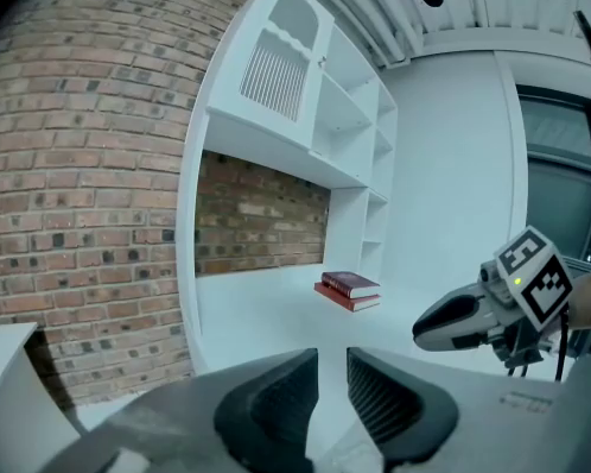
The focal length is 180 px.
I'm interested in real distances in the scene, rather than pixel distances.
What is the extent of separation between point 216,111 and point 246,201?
42.3 cm

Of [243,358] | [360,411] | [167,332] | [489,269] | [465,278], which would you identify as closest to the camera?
[360,411]

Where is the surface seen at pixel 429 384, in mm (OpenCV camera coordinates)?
(51, 58, 44)

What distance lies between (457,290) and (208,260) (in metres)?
0.744

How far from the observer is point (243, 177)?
2.374 feet

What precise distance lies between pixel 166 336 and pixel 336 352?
63.4 centimetres

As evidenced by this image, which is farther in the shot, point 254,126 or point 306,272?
point 306,272

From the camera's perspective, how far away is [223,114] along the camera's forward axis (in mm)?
354

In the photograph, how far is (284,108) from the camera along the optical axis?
44.8cm

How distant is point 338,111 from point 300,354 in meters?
0.907

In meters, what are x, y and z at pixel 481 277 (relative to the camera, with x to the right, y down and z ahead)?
(0.224, 0.044, 0.144)

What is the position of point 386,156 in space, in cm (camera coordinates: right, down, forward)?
(52.5, -49.6, 95.3)

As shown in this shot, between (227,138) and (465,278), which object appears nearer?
(227,138)

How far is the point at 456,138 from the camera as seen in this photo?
72.9cm

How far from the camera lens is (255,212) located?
2.555 feet

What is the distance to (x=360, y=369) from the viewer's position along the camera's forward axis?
0.259ft

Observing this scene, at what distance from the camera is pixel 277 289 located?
752mm

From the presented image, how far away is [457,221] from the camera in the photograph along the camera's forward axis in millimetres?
734

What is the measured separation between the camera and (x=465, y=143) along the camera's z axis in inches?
27.52

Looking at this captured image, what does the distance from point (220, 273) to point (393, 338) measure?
26.11 inches

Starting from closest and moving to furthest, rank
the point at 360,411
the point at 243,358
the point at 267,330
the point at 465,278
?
the point at 360,411 < the point at 243,358 < the point at 267,330 < the point at 465,278

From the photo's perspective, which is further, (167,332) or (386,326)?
(167,332)

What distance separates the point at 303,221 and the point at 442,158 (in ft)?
2.858
